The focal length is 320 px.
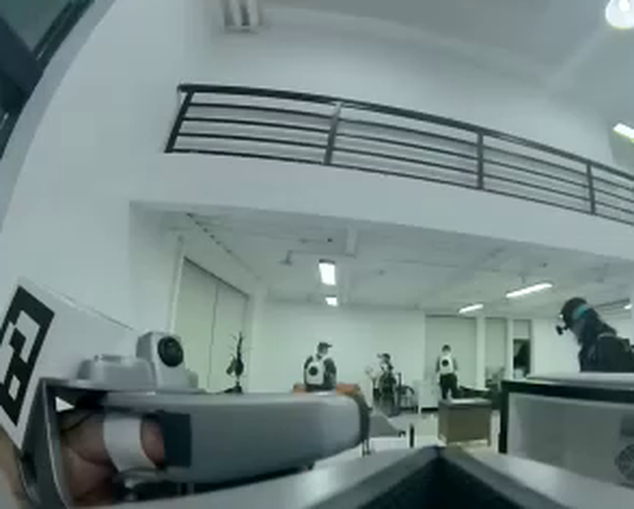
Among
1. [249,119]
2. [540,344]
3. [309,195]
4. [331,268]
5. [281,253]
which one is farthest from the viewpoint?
[540,344]

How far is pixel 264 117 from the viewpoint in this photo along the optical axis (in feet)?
10.95

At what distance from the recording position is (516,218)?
2.74 meters

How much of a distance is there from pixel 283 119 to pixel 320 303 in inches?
176.28

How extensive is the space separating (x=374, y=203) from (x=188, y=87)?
2.36 m

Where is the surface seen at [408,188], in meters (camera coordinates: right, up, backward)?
(0.805, 0.615, -2.863)

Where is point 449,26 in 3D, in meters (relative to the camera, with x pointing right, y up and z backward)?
(1.429, 2.950, -3.451)

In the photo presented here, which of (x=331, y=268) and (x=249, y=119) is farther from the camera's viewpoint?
(x=331, y=268)

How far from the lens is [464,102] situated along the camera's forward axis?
3.49 m

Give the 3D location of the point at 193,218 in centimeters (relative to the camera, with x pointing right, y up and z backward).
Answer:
(-148.2, 42.3, -405.4)

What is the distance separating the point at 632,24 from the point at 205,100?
5.02m

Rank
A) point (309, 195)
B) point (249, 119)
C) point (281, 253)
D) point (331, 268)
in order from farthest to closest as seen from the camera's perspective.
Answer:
point (281, 253) > point (331, 268) > point (249, 119) > point (309, 195)

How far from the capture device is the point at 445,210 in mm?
2795

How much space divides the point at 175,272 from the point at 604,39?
249.77 inches

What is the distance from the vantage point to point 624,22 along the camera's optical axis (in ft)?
7.46

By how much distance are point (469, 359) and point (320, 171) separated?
5.49 m

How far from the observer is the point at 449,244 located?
353.3 cm

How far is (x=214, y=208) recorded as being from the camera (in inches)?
117.69

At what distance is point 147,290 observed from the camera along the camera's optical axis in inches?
134.81

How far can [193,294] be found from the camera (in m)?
4.71

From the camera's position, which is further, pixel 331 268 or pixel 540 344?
pixel 540 344

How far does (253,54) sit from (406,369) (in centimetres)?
621.8

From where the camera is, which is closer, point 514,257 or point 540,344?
point 514,257
